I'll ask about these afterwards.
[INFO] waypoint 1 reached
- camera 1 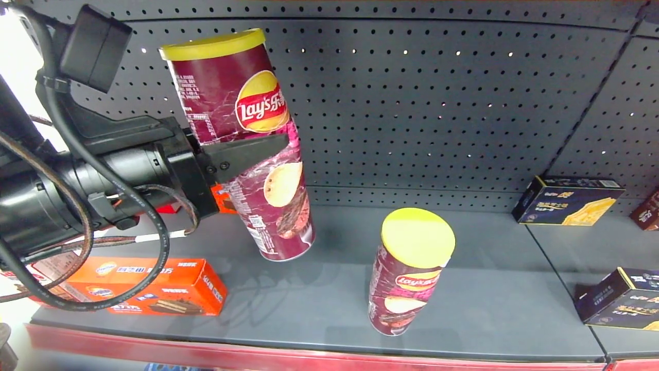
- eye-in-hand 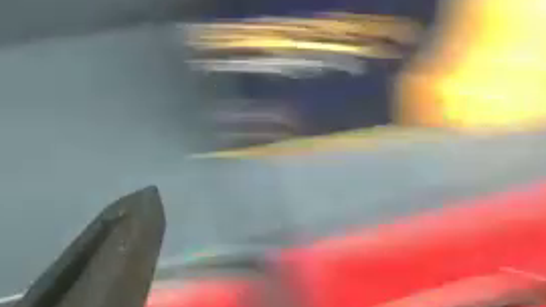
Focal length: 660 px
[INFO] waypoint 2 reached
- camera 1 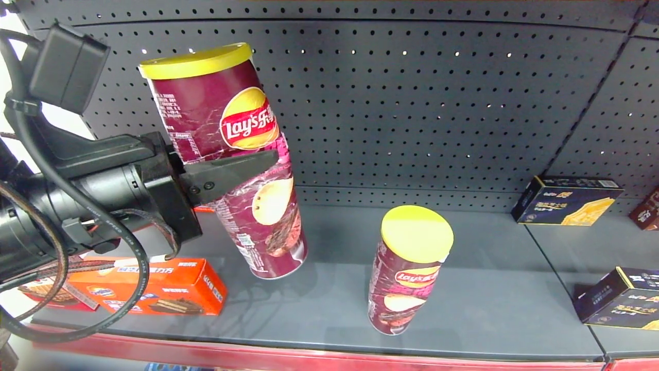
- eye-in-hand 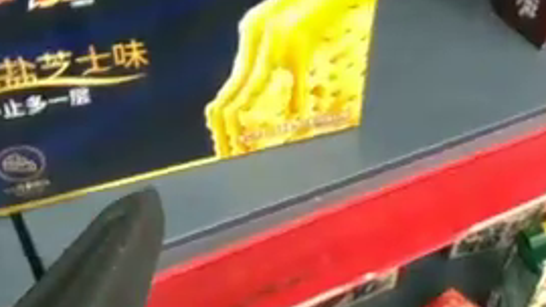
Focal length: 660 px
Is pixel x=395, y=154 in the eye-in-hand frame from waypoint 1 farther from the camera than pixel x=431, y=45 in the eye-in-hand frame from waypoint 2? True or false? false
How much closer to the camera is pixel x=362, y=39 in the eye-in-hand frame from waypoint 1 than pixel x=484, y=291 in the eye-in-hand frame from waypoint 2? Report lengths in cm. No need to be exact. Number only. 47
